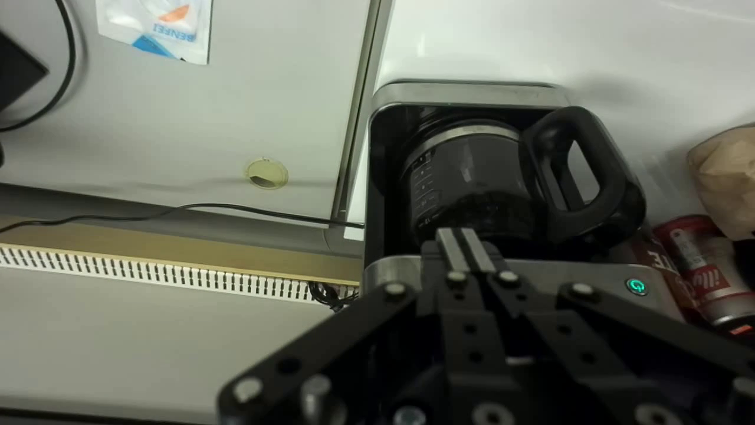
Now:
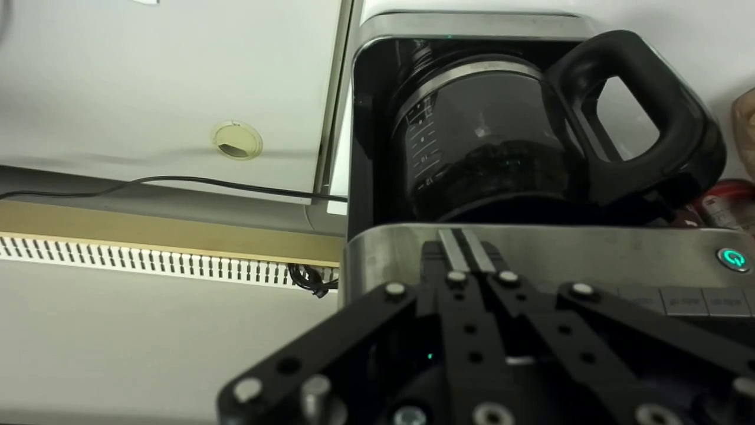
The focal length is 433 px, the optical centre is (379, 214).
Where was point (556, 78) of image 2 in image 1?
[529, 140]
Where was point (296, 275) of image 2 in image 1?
[315, 291]
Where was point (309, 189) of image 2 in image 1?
[327, 214]
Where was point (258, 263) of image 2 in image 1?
[282, 280]
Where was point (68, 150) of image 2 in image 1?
[121, 178]
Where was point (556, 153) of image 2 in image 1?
[525, 202]
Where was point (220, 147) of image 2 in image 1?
[251, 178]
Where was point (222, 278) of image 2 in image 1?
[248, 293]
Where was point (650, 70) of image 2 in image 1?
[596, 140]
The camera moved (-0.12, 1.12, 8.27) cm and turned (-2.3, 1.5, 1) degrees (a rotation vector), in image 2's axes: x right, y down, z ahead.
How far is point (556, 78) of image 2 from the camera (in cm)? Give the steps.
Match in image 1: (529, 140)
Lens distortion: small
Without the rotation = (529, 140) rotated by (2.3, -1.5, -1) degrees = (516, 120)
Shift in y = 120 - 78 = 42 px
Pixels from centre = 120 - 214 = -94 px
Depth = (focal length * move down - pixels from centre * move ahead) / shift = (433 * 1.12 - (-94) * 8.27) / 42 = (484.96 - (-777.38)) / 42 = 1262.34 / 42 = 30.1 cm
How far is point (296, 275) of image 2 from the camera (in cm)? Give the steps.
Match in image 1: (315, 291)
Lens distortion: small
Without the rotation = (315, 291) rotated by (2.3, -1.5, -1) degrees = (305, 275)
Shift in x = 305 - 296 = 9 px, too small to triangulate
Estimated depth ≈ 59.8 cm
